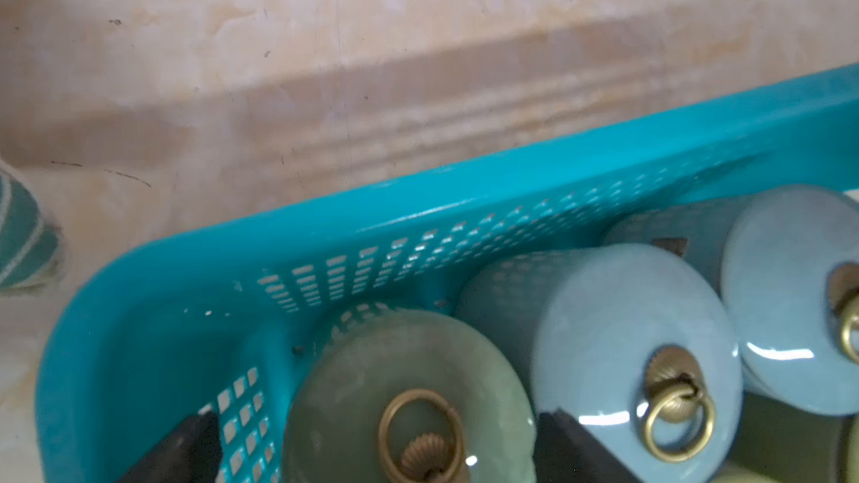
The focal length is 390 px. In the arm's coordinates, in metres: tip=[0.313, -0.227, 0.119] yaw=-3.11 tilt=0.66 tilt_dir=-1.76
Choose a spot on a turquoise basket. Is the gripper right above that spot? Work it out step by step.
Turquoise basket: pixel (184, 331)
Where the gripper would land: (365, 412)
Offset right in the image ≈ -0.055 m
Offset up in the image ≈ 0.020 m
Image right, in the arm's axes = (cos(yaw), sin(yaw)) = (cos(-3.11), sin(-3.11)) = (-1.000, -0.032)
Image up, in the arm's axes = (-sin(yaw), cos(yaw)) = (0.032, -1.000)
Move = offset right * image right + offset up * image up = -0.055 * (-1.000, -0.032) + 0.020 * (0.032, -1.000) = (0.056, -0.018) m
Goal = tip + move = (0.313, -0.227) + (0.056, -0.018) = (0.369, -0.245) m
Distance to move = sqrt(0.056^2 + (-0.018)^2) = 0.059 m
Lined up (within 0.02 m)? 0.059 >= 0.02, so no
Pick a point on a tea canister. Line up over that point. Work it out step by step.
Tea canister: pixel (608, 324)
Where the gripper would land: (365, 412)
Offset right in the image ≈ 0.080 m
Offset up in the image ≈ 0.021 m
Image right, in the arm's axes = (cos(yaw), sin(yaw)) = (cos(-3.11), sin(-3.11)) = (-1.000, -0.032)
Image up, in the arm's axes = (-sin(yaw), cos(yaw)) = (0.032, -1.000)
Move = offset right * image right + offset up * image up = 0.080 * (-1.000, -0.032) + 0.021 * (0.032, -1.000) = (-0.079, -0.024) m
Goal = tip + move = (0.313, -0.227) + (-0.079, -0.024) = (0.234, -0.251) m
Distance to move = sqrt((-0.079)^2 + (-0.024)^2) = 0.083 m
Lined up to begin with (within 0.02 m)? 0.083 >= 0.02, so no
